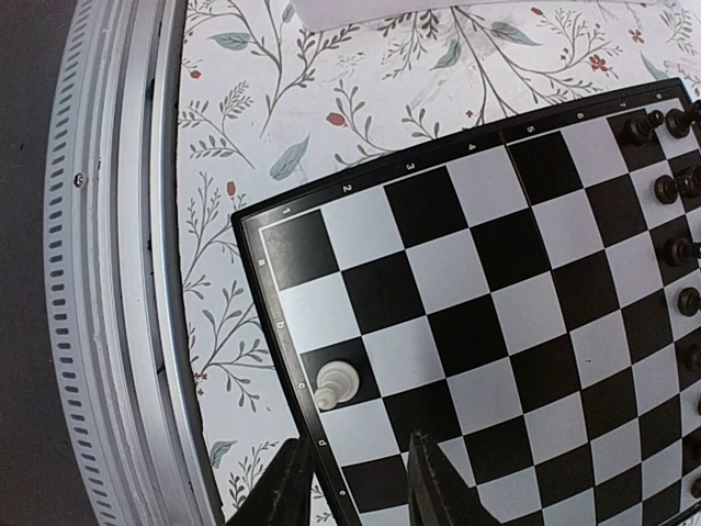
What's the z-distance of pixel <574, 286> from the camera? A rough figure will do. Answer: 16 cm
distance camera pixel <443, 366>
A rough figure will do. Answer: 17 cm
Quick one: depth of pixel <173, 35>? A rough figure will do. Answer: 21 cm
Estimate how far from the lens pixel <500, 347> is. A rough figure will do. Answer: 16 cm
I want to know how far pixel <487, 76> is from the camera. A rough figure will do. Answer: 18 cm
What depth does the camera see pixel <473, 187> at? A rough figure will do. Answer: 17 cm
